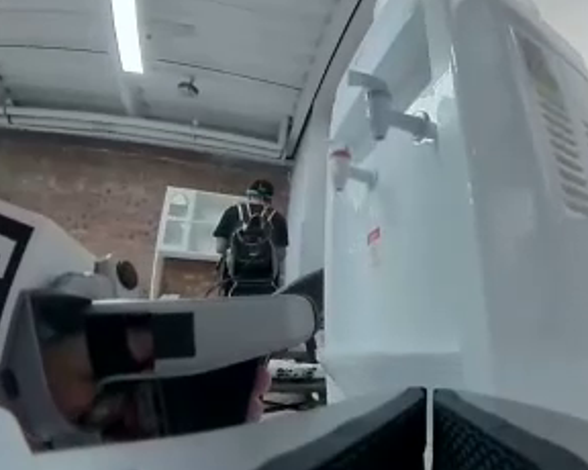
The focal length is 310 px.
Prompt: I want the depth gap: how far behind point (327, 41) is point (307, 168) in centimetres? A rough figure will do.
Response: 42

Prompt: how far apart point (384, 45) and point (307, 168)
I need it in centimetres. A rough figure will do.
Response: 254

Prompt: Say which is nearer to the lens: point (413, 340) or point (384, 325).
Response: point (413, 340)

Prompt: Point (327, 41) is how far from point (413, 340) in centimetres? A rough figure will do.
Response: 270

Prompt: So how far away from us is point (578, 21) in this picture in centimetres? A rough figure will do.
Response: 56

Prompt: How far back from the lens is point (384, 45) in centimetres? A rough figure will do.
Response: 29

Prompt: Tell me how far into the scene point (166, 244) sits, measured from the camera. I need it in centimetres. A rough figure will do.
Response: 319

